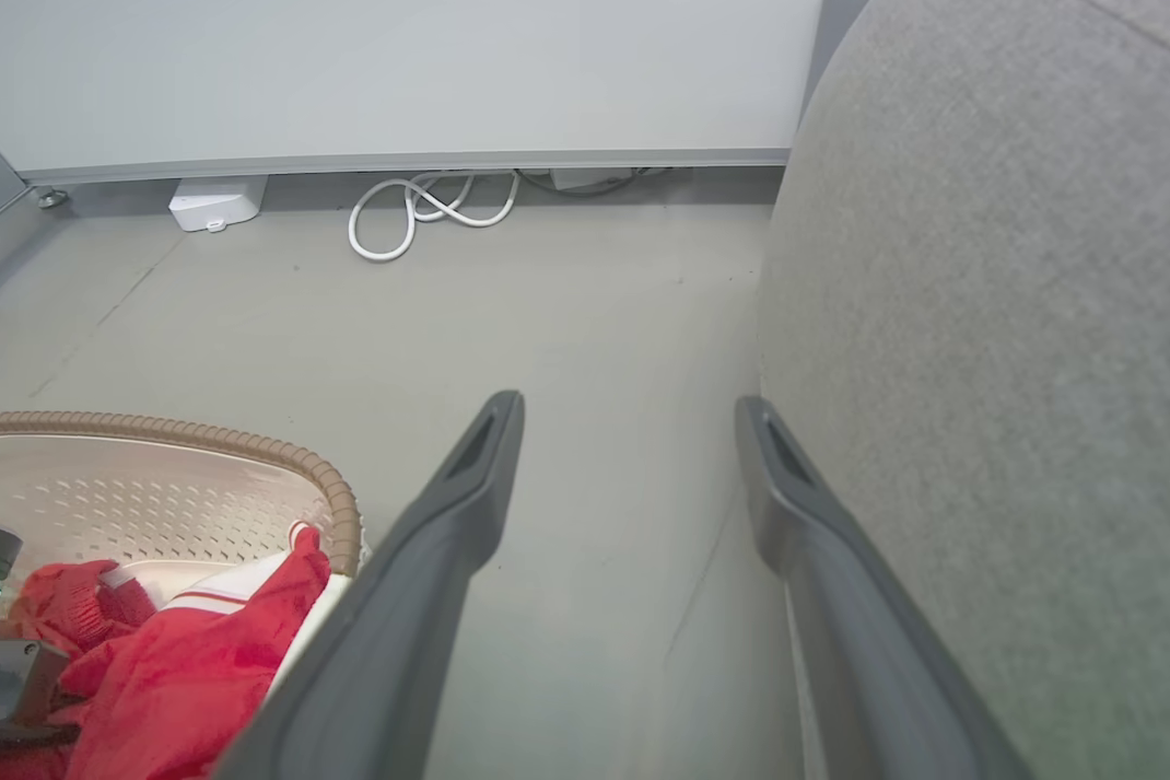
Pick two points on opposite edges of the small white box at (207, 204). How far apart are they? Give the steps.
Actual size ≈ 10.4 cm
Edge pixels: (168, 206), (261, 203)
Size in pixels = √((261 − 168)² + (206 − 203)²) = 93 px
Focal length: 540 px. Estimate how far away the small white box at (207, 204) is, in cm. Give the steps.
Distance from the camera = focal length × actual size / size in pixels = 540 × 10.4 / 93 = 60.4 cm
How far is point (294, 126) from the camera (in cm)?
55.8
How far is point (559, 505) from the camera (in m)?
0.40
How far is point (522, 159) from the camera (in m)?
0.59
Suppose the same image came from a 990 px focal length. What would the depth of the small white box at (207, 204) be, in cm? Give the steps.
Distance from the camera = focal length × actual size / size in pixels = 990 × 10.4 / 93 = 110.7 cm
